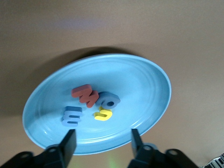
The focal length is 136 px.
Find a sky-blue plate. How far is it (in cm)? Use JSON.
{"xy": [147, 77], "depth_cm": 18.5}
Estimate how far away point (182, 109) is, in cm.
28.0
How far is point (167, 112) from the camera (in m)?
0.27
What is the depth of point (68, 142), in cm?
12.7
